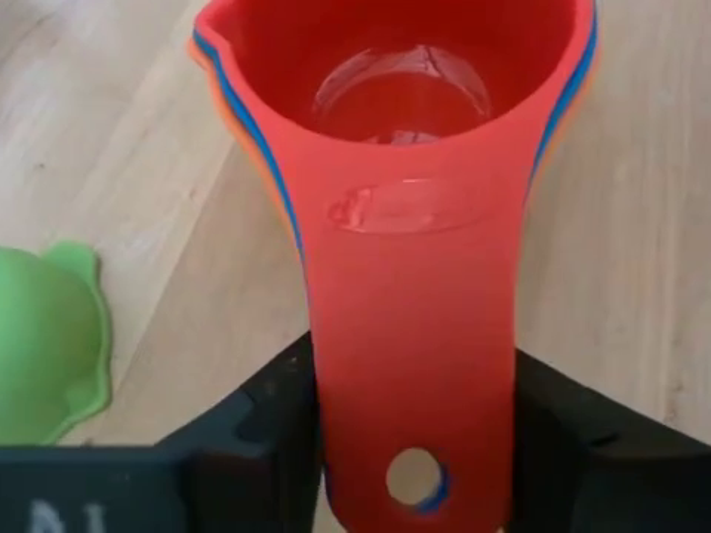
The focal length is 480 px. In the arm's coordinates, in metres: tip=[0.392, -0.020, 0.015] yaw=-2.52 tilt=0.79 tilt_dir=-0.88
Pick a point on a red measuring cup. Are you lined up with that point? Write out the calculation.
Red measuring cup: pixel (394, 98)
Where the gripper would land if it went straight down: (391, 354)
Offset right in the image ≈ 0.004 m
Offset up in the image ≈ 0.071 m
Image right, in the arm's axes = (cos(yaw), sin(yaw)) = (cos(-2.52), sin(-2.52)) = (-0.813, -0.582)
Image up, in the arm's axes = (-sin(yaw), cos(yaw)) = (0.582, -0.813)
Move = offset right · image right + offset up · image up = 0.004 · (-0.813, -0.582) + 0.071 · (0.582, -0.813) = (0.038, -0.060) m
Target = tip + move = (0.392, -0.020) + (0.038, -0.060) = (0.430, -0.080) m
Length of the move = √(0.038² + (-0.060)²) = 0.071 m
Lined up (within 0.02 m)? 0.071 ≥ 0.02, so no
